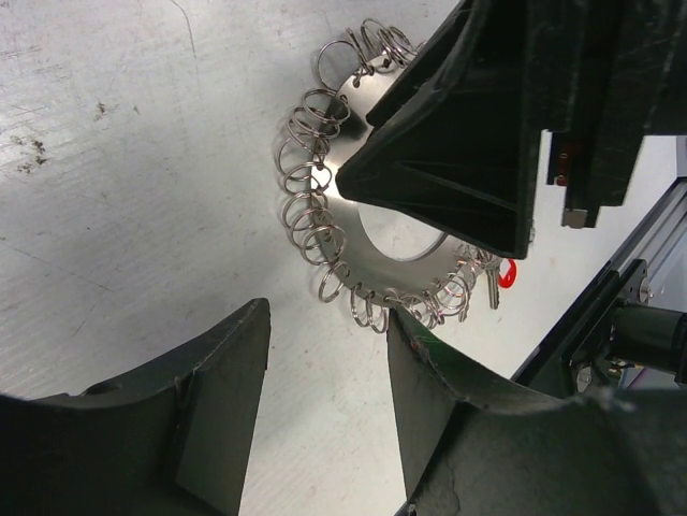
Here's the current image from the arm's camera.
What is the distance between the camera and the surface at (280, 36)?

184 mm or so.

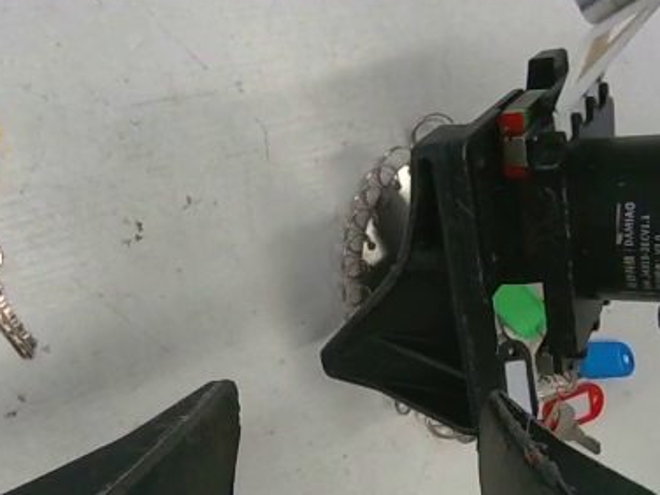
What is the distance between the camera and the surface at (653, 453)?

418 mm or so.

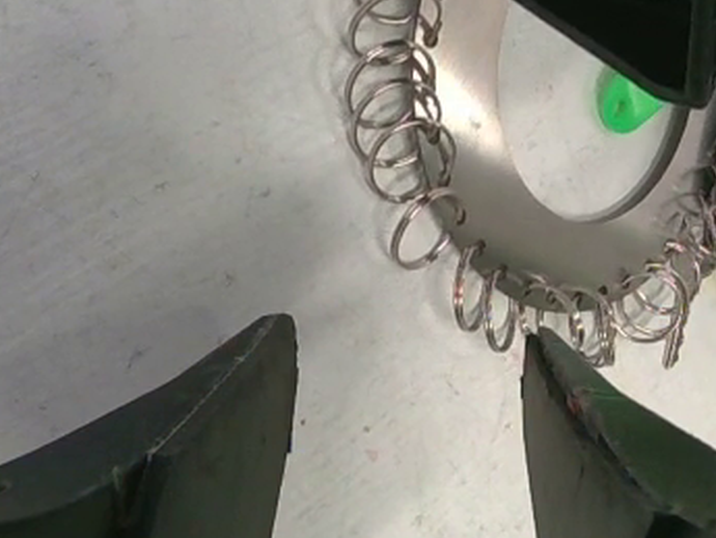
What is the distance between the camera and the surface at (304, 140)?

184 mm or so.

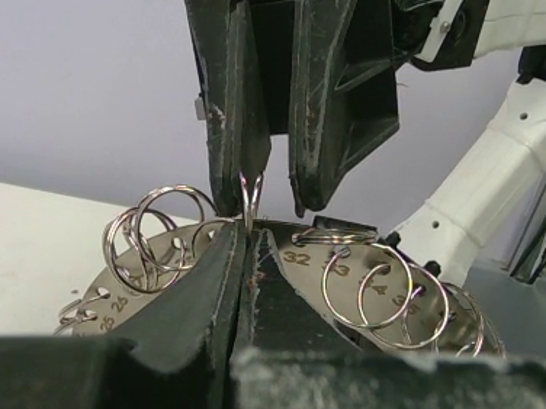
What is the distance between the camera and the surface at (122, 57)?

735 mm or so.

